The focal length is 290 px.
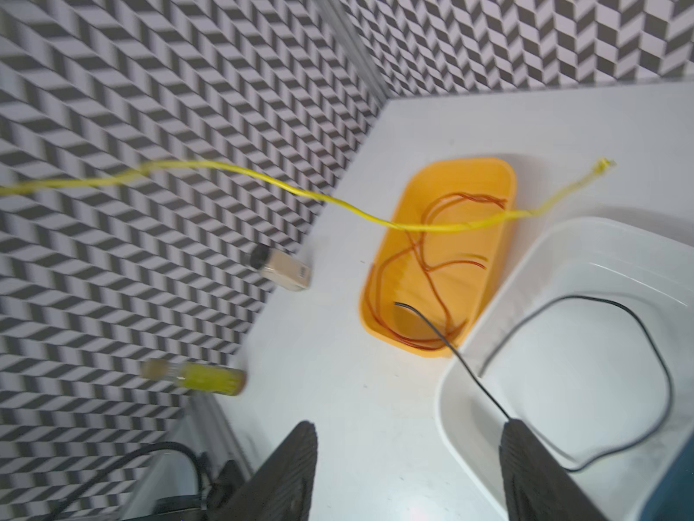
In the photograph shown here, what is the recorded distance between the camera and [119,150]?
519 mm

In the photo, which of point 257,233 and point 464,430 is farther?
point 257,233

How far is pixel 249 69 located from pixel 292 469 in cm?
65.6

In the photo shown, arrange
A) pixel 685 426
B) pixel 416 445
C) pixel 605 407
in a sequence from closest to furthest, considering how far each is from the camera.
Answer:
pixel 685 426 → pixel 605 407 → pixel 416 445

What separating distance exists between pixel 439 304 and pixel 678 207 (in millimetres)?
275

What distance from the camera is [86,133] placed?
496 millimetres

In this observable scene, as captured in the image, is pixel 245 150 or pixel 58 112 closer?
pixel 58 112

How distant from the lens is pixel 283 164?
2.148 ft

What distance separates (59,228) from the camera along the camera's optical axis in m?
0.510

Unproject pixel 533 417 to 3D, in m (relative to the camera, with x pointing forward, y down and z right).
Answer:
(0.259, 0.147, 0.187)

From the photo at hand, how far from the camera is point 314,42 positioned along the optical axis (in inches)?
24.95

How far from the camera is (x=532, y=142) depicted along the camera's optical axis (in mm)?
406

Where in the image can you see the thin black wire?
(587, 297)

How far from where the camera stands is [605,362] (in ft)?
0.774

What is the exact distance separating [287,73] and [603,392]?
2.308 feet

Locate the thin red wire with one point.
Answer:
(456, 262)

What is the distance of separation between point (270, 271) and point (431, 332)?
30.9 centimetres

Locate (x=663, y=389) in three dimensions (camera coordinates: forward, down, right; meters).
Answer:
(0.200, 0.102, 0.267)

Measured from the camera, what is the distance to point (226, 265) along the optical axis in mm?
650
